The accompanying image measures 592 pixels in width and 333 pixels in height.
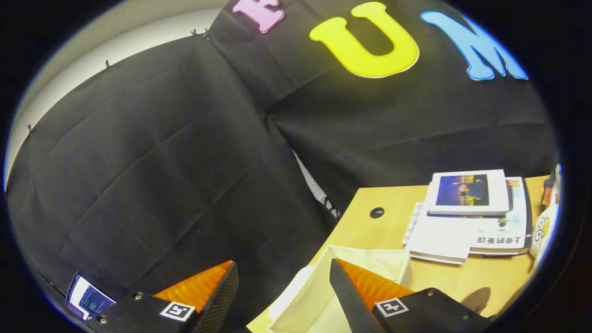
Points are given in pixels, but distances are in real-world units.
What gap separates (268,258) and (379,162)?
0.689 m

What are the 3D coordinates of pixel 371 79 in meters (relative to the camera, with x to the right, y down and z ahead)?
(0.238, -0.318, 0.494)

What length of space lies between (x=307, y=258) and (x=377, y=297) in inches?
38.64

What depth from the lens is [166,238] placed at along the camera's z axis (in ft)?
1.623

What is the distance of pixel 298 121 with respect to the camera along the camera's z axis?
30.49 inches

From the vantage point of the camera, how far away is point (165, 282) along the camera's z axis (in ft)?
1.432

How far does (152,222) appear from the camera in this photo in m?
0.470

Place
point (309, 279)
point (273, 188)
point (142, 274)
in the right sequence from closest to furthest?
1. point (309, 279)
2. point (142, 274)
3. point (273, 188)

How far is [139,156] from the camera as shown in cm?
47.0

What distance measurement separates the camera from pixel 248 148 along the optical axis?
74.7 centimetres

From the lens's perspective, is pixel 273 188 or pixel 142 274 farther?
pixel 273 188

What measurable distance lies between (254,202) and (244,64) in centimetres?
68.8

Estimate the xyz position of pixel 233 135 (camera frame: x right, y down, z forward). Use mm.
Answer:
(-245, -144, 712)

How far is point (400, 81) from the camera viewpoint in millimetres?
441

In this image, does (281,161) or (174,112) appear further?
(281,161)

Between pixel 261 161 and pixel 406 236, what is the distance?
0.628m

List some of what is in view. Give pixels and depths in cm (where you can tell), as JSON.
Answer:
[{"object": "smooth wood-look table", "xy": [464, 280]}, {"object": "booth wall", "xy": [167, 175], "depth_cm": 53.6}]

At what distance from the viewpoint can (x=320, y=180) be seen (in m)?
0.934
